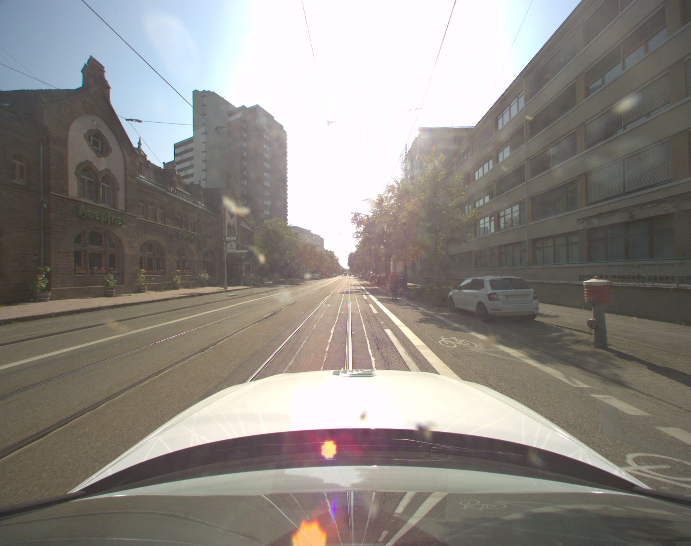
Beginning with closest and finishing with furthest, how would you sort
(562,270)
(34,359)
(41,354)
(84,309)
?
1. (34,359)
2. (41,354)
3. (84,309)
4. (562,270)

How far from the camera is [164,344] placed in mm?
5796

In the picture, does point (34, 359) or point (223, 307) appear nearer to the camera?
point (34, 359)

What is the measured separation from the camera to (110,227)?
1587 cm

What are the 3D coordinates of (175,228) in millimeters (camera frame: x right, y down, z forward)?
(-15158, -3720, 22406)

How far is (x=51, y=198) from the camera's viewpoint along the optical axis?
12775mm

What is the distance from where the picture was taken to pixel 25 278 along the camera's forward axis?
1200 centimetres

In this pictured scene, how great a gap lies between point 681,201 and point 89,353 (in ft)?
82.7

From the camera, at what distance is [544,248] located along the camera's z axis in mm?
24081

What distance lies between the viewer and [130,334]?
22.5 feet

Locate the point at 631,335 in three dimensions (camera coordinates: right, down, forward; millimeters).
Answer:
(6527, 1463, 6011)

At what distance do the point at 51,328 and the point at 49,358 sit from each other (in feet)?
15.5

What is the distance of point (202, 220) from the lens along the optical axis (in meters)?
26.5

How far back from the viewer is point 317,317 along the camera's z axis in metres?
9.15

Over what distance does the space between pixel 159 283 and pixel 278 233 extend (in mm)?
21534

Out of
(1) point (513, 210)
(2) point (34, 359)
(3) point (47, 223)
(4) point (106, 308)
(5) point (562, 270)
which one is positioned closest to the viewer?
(2) point (34, 359)

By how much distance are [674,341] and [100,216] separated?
2388 centimetres

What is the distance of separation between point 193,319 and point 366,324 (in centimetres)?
616

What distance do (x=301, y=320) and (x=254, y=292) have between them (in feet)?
55.1

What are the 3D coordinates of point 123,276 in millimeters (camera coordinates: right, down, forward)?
(-14706, 348, 16767)

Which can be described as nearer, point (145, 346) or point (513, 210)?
point (145, 346)

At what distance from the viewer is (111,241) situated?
16.4 m
